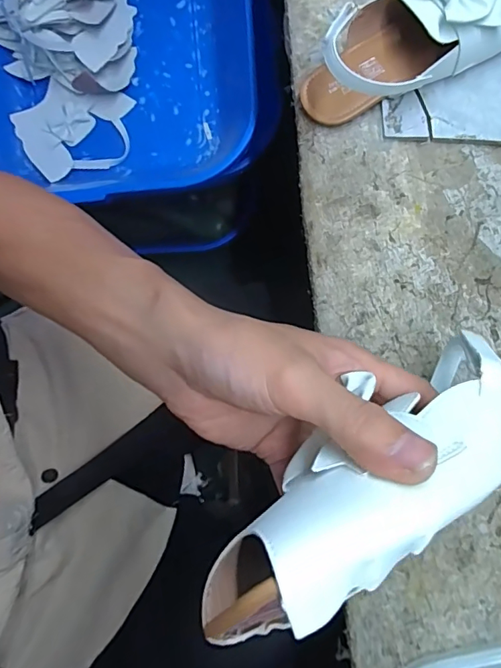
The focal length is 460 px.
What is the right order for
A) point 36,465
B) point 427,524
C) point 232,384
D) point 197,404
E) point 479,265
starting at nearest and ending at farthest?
1. point 427,524
2. point 232,384
3. point 197,404
4. point 479,265
5. point 36,465

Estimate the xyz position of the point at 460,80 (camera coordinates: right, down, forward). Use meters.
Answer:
(0.180, -0.219, 0.340)

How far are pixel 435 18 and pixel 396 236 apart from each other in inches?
6.72

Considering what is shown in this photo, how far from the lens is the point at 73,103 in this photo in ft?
2.605

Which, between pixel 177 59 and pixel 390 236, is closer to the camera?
pixel 390 236

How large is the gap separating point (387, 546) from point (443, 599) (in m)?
0.199

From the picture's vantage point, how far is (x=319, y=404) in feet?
0.637

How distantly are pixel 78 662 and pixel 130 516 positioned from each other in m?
0.110

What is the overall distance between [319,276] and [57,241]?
181 millimetres

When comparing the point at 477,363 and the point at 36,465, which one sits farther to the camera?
the point at 36,465

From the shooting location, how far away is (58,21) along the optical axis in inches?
28.39

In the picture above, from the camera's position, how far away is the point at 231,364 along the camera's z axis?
214mm

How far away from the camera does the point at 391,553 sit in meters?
0.170

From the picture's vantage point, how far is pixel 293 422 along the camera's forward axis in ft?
0.872

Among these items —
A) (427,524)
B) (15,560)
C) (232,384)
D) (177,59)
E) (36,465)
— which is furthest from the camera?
(177,59)

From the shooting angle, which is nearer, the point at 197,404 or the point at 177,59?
the point at 197,404

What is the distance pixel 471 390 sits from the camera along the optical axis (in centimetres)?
21.8

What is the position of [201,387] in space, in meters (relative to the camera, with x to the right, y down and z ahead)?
(-0.019, 0.021, 0.233)

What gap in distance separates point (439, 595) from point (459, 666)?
0.035 meters

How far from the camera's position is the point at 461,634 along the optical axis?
31.8 centimetres

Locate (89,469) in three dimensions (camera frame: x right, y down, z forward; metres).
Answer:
(-0.129, 0.105, 0.458)

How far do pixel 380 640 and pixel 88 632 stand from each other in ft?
0.875

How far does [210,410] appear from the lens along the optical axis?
0.816ft
